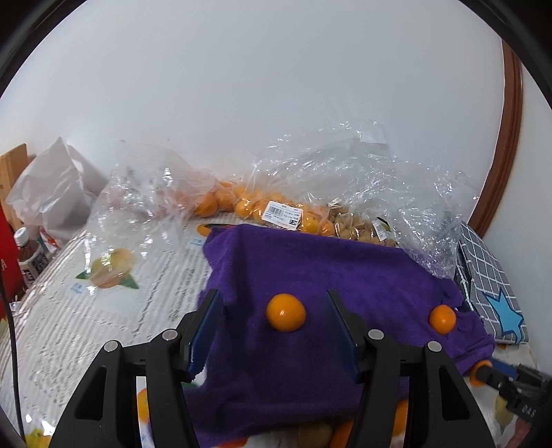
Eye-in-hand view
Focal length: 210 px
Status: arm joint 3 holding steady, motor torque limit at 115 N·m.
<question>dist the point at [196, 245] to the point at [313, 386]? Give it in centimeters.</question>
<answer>The 3D distance between the point at [196, 245] and the point at [313, 386] comes to 21.3cm.</answer>
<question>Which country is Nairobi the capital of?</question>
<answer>Nairobi is the capital of Kenya.</answer>
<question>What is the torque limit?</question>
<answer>115 N·m</answer>
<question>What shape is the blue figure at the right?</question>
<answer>It is shaped like a star.</answer>
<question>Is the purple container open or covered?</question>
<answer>Open at the top</answer>
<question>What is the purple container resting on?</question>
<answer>It is resting on a table with a light, patterned covering.</answer>
